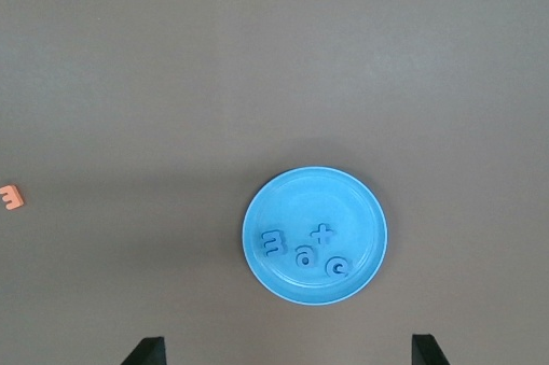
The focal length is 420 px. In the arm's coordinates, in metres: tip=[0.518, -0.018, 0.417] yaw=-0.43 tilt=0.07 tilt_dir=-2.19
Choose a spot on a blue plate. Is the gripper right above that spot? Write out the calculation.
Blue plate: at (315, 232)
Where the gripper would land: (309, 180)
Gap right in the picture ≈ 0.008 m
Gap up in the picture ≈ -0.075 m
Picture right, in the arm's axes = (cos(yaw), sin(yaw)) = (cos(-0.43), sin(-0.43)) = (0.909, -0.417)
Picture up, in the arm's axes = (-sin(yaw), cos(yaw)) = (0.417, 0.909)
Move = gap right × picture right + gap up × picture up = 0.008 × (0.909, -0.417) + (-0.075) × (0.417, 0.909) = (-0.024, -0.072) m
New position = tip + move = (0.518, -0.018) + (-0.024, -0.072) = (0.494, -0.090) m
Length of the move = √((-0.024)² + (-0.072)²) = 0.076 m
Lined up (within 0.02 m)? 0.076 ≥ 0.02, so no
